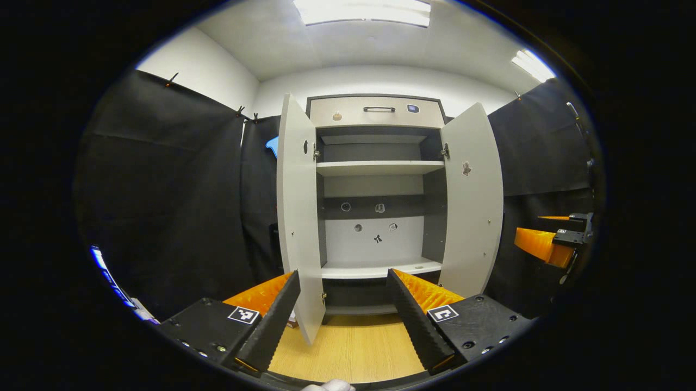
distance the spot at (339, 238) to the spot at (203, 257) (cm): 71.5
distance the spot at (273, 126) to the spot at (382, 115) (cm): 74.3
distance the spot at (352, 89) to the spot at (340, 183) (cm): 120.6
